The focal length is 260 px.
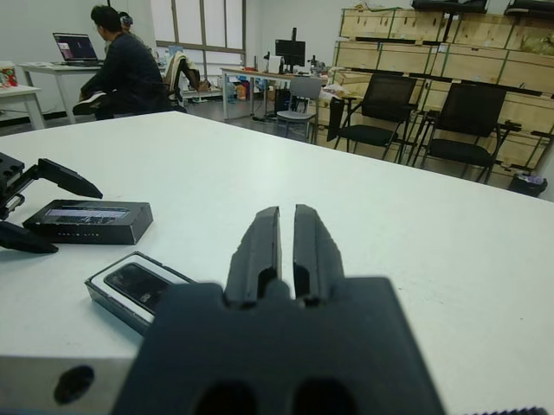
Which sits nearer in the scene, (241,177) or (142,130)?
(241,177)

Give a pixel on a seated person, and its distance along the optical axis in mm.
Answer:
[122, 70], 1965 mm

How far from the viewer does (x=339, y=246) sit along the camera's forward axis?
0.32m

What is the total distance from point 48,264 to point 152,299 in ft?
0.46

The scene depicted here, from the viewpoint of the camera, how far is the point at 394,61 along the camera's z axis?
272.0cm

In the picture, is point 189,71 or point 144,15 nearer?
point 189,71

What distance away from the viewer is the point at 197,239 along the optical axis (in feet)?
0.99

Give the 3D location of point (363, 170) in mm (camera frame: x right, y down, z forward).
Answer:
(166, -110, 550)

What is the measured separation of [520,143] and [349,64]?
76.25 inches

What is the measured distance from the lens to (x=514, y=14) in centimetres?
213.7

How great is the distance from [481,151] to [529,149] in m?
0.54

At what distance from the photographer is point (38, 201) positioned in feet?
1.13

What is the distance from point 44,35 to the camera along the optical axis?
2.69 metres

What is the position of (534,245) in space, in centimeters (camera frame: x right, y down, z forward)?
(34.4, 3.3, 34.8)

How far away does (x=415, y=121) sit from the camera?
2593 mm

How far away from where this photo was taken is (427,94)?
2551 mm

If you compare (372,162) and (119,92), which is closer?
(372,162)

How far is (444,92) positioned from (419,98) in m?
0.22
